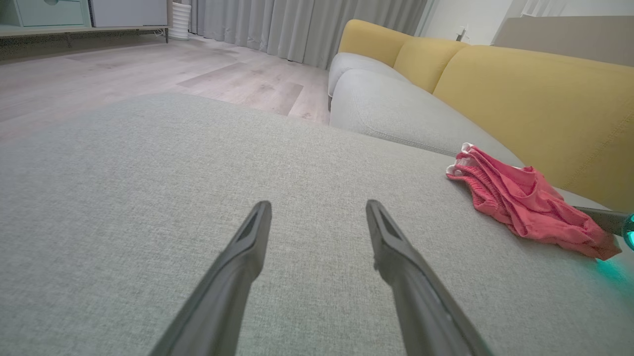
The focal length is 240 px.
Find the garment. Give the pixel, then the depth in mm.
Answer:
[519,203], 268 mm

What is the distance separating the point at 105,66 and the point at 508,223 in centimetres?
213.5

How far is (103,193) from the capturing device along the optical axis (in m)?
0.191

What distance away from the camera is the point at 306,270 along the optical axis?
0.178 meters

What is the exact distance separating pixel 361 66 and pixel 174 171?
1.752 metres

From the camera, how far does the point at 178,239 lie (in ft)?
0.571

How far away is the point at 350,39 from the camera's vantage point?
2545 millimetres

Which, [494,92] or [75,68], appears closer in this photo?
[494,92]

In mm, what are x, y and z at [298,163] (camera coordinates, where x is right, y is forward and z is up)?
(-22, 287, 30)

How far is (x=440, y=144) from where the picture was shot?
2.128 ft

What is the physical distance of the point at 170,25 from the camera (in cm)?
238.0

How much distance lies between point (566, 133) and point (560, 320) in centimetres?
74.6

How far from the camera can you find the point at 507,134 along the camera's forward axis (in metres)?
0.872

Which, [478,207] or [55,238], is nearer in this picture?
[55,238]

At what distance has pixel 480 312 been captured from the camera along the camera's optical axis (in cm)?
18.3

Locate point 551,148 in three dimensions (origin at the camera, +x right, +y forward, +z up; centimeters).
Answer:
(70.3, 69.8, 12.1)

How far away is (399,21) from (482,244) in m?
3.764

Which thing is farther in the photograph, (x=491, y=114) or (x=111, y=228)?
(x=491, y=114)
